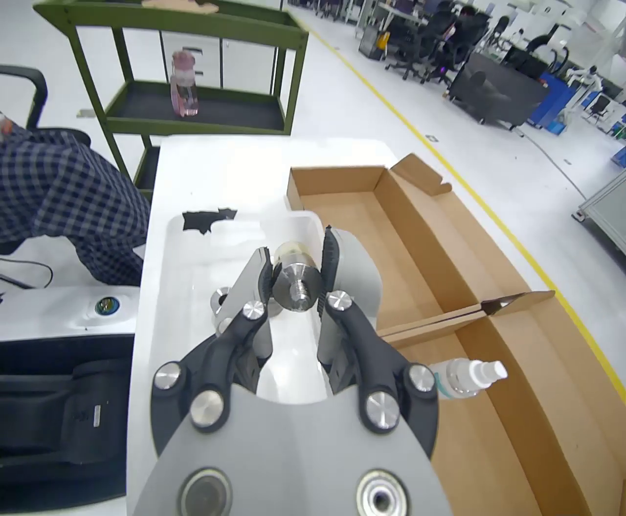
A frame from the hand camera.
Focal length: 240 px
**Question:** Depth of pixel 104,189 from the viewer in m? Tell me briefly.
**Answer:** Roughly 0.47 metres.

**Question:** Depth of pixel 197,104 from the viewer in m? Tell me briefly.
**Answer:** Roughly 0.93 metres.

**Question:** Depth of pixel 488,121 from the viewer in m? Tell me briefly.
**Answer:** Roughly 2.81 metres.

**Question:** Depth of pixel 443,104 from the viewer in m? Tell me briefly.
**Answer:** Roughly 2.79 metres.

**Question:** Depth of pixel 465,104 from the viewer in m? Tell me briefly.
**Answer:** Roughly 3.00 metres.

